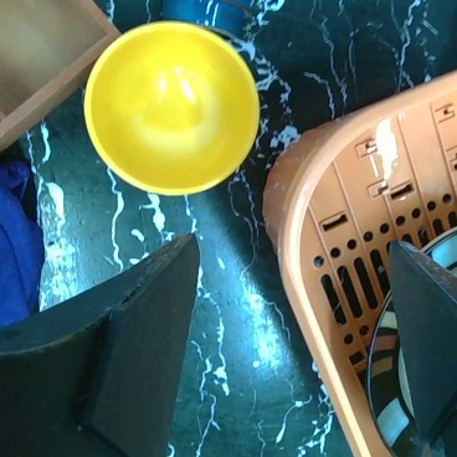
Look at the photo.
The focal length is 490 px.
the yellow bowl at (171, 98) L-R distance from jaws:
Left by 9 centimeters
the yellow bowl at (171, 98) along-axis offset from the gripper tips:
19 centimeters
